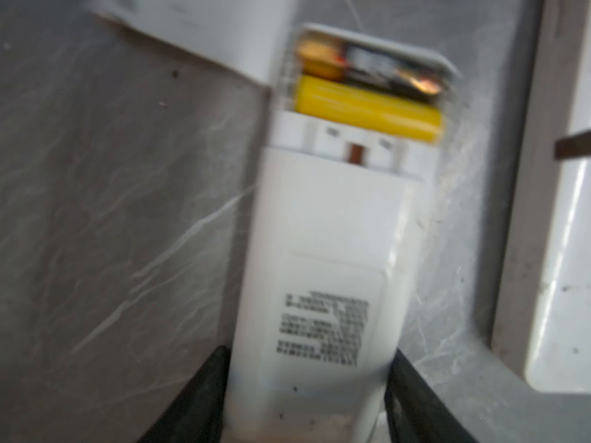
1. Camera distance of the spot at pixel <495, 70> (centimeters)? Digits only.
7.7
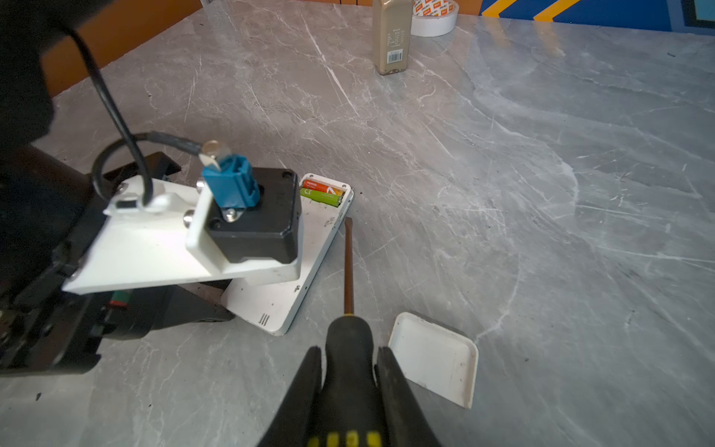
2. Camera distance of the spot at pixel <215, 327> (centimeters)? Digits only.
19.5
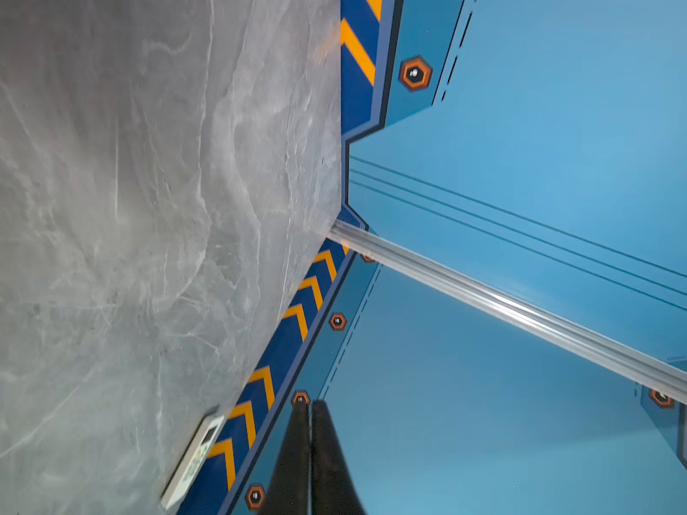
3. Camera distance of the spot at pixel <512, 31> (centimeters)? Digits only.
32.5
